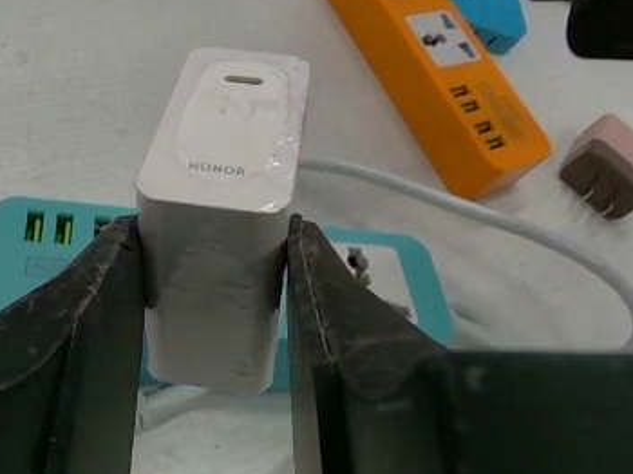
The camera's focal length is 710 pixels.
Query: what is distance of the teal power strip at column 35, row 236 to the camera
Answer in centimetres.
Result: The teal power strip at column 35, row 236 is at a depth of 22.9 cm.
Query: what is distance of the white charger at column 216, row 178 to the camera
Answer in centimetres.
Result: The white charger at column 216, row 178 is at a depth of 12.9 cm.
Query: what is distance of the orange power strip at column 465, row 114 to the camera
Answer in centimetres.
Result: The orange power strip at column 465, row 114 is at a depth of 34.2 cm.
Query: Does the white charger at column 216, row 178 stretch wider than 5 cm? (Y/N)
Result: N
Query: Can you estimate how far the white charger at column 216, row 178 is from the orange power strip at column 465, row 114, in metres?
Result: The estimated distance from the white charger at column 216, row 178 to the orange power strip at column 465, row 114 is 0.241 m.
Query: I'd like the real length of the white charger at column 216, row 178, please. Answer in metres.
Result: Taking its longest dimension, the white charger at column 216, row 178 measures about 0.075 m.
